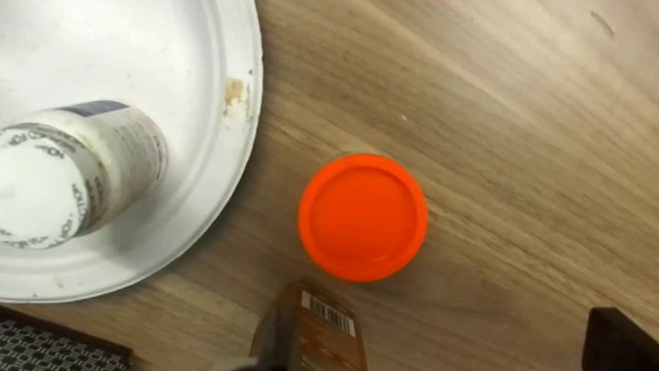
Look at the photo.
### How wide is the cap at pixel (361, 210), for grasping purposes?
5.0cm

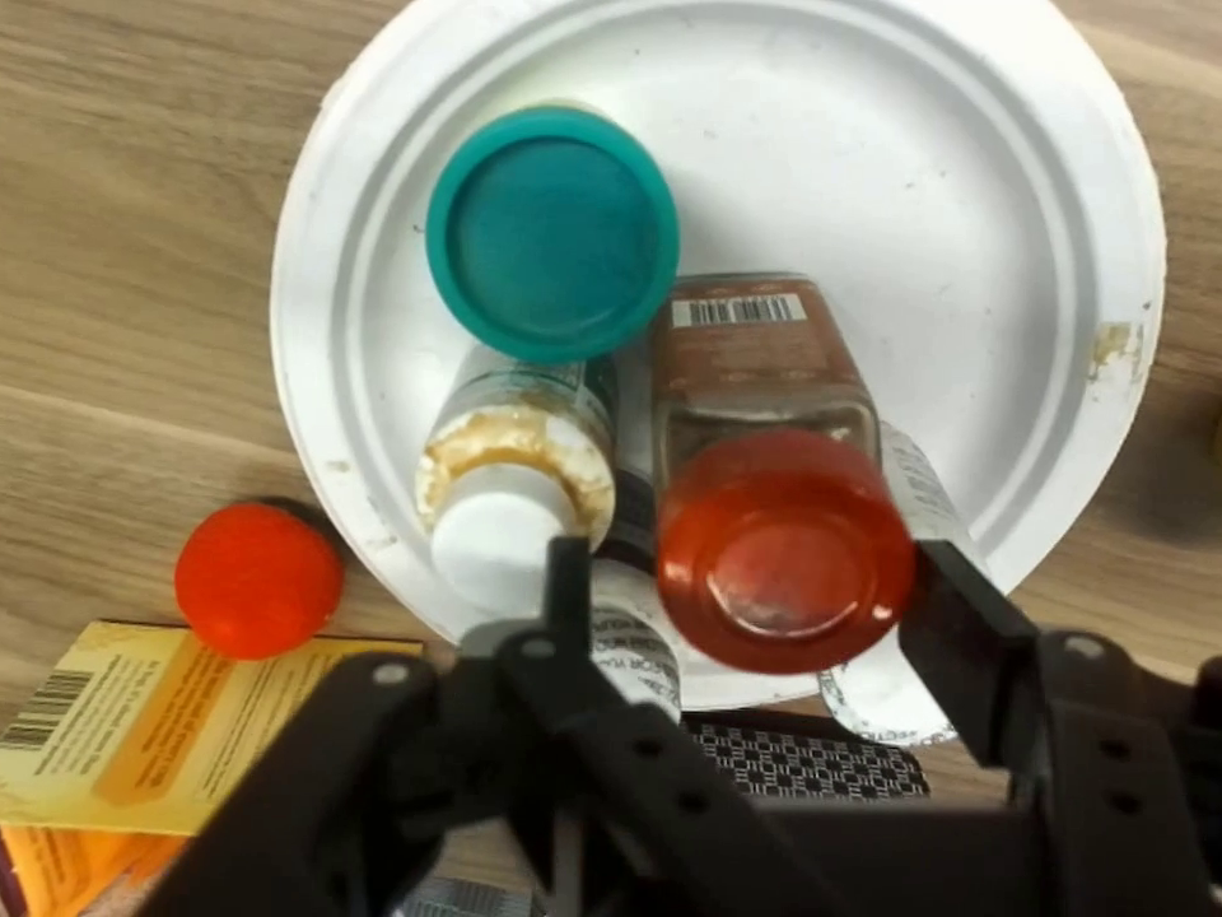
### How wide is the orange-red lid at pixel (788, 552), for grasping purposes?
4.2cm

